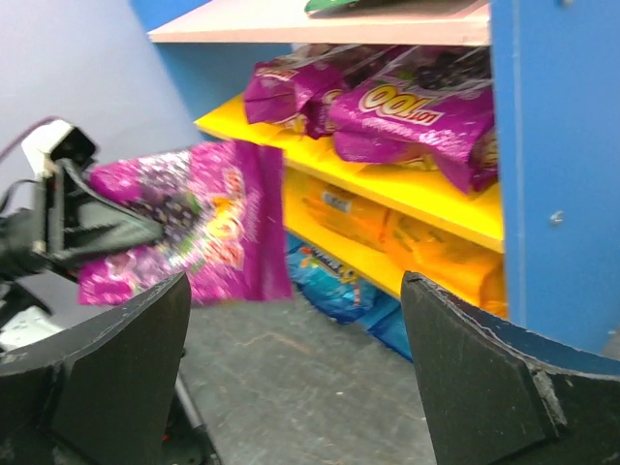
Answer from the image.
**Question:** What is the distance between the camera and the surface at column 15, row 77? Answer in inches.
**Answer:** ~22.0 in

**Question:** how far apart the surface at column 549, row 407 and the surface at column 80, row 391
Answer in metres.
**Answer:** ~0.077 m

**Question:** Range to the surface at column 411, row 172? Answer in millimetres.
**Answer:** ~336 mm

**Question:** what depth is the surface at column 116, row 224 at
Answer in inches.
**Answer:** ~13.1 in

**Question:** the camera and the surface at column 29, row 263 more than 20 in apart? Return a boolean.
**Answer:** False

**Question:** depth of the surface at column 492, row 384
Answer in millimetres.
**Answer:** ~80 mm

